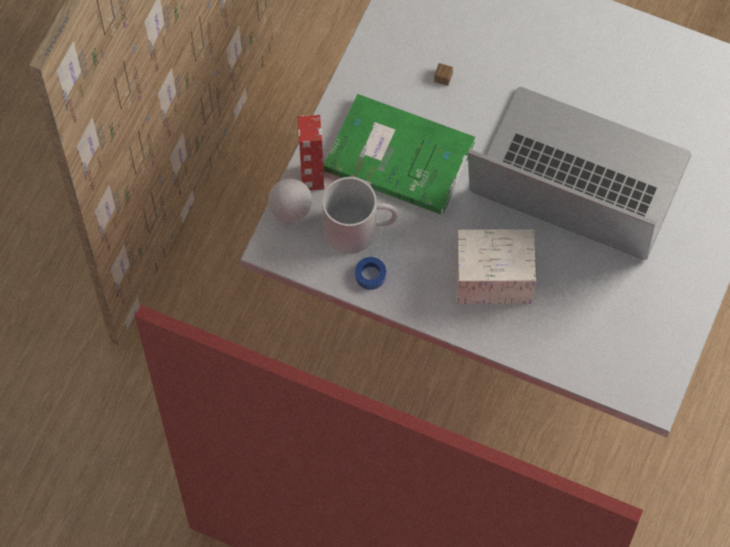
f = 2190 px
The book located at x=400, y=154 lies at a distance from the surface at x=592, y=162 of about 0.33 m.
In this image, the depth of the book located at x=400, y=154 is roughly 3.79 m.
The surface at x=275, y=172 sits 4.56 m from the camera.
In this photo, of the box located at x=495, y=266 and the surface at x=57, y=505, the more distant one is the surface at x=57, y=505.
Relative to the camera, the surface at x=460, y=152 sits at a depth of 3.80 m.
